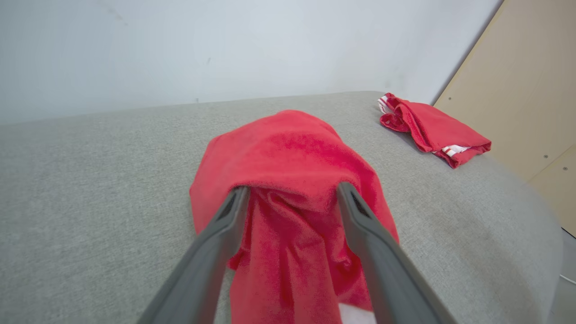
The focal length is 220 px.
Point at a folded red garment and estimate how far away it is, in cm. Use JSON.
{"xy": [432, 128], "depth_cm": 37.5}
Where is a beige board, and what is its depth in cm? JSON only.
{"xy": [517, 90], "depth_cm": 90.8}
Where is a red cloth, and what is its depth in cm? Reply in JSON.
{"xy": [288, 144], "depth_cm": 11.6}
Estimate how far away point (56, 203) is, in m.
0.160
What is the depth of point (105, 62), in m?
0.380
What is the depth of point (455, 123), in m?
0.431
